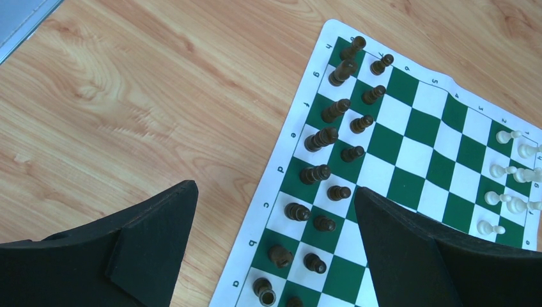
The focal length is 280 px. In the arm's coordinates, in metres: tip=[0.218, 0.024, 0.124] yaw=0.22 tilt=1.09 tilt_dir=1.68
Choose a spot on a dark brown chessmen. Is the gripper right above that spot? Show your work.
Dark brown chessmen: pixel (335, 110)
Where the gripper would land: (248, 199)
Offset right in the picture ≈ 0.077 m
Offset up in the picture ≈ 0.086 m
Picture right, in the arm's axes = (cos(yaw), sin(yaw)) = (cos(0.22), sin(0.22)) = (0.976, 0.218)
Picture up, in the arm's axes = (-sin(yaw), cos(yaw)) = (-0.218, 0.976)
Move = offset right · picture right + offset up · picture up = 0.077 · (0.976, 0.218) + 0.086 · (-0.218, 0.976) = (0.056, 0.101) m
New position = tip + move = (0.218, 0.024) + (0.056, 0.101) = (0.274, 0.125) m
Length of the move = √(0.056² + 0.101²) = 0.115 m
Lined up (within 0.02 m)? 0.115 ≥ 0.02, so no
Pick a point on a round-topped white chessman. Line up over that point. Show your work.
Round-topped white chessman: pixel (505, 135)
Where the gripper would land: (248, 199)
Offset right in the picture ≈ 0.312 m
Offset up in the picture ≈ 0.087 m
Picture right, in the arm's axes = (cos(yaw), sin(yaw)) = (cos(0.22), sin(0.22)) = (0.976, 0.218)
Picture up, in the arm's axes = (-sin(yaw), cos(yaw)) = (-0.218, 0.976)
Move = offset right · picture right + offset up · picture up = 0.312 · (0.976, 0.218) + 0.087 · (-0.218, 0.976) = (0.286, 0.153) m
New position = tip + move = (0.218, 0.024) + (0.286, 0.153) = (0.504, 0.177) m
Length of the move = √(0.286² + 0.153²) = 0.324 m
Lined up before the move (within 0.02 m)? 0.324 ≥ 0.02, so no
